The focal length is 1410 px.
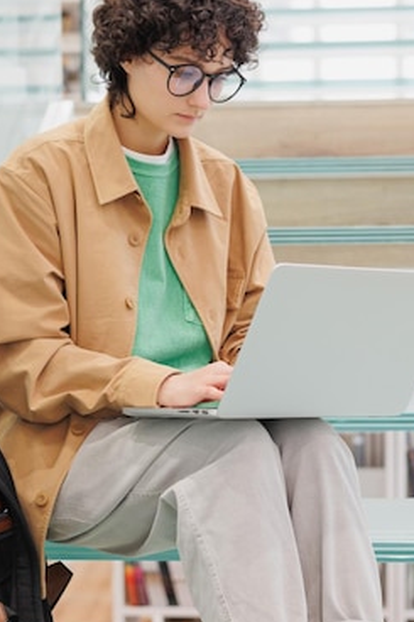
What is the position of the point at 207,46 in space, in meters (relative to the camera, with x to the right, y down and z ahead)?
(0.00, -0.34, 1.82)

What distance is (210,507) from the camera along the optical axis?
155cm

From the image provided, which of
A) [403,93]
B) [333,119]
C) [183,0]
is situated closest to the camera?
[183,0]

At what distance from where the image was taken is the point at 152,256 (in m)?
1.92

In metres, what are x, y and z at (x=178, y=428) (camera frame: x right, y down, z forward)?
(-0.03, 0.14, 1.67)

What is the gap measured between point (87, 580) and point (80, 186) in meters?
4.73

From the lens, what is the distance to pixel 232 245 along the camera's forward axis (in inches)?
80.7

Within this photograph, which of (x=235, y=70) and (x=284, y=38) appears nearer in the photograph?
(x=235, y=70)

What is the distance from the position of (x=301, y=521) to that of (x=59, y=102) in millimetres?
1976

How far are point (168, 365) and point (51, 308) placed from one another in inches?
7.7

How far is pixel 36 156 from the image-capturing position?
6.08ft

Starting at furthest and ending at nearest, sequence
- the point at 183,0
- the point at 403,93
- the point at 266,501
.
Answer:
the point at 403,93 → the point at 183,0 → the point at 266,501

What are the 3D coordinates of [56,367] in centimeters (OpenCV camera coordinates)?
(-18, 7, 172)

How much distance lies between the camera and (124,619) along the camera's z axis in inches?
188

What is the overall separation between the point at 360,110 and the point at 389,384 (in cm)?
150

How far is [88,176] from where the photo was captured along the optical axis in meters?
1.87

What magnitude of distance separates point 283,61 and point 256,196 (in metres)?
2.85

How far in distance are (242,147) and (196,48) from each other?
4.15 feet

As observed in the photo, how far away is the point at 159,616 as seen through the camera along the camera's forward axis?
4.77m

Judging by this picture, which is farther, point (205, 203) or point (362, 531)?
point (205, 203)

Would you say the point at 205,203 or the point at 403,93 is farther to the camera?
the point at 403,93

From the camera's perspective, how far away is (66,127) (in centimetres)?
194

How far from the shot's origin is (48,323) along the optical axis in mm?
1766
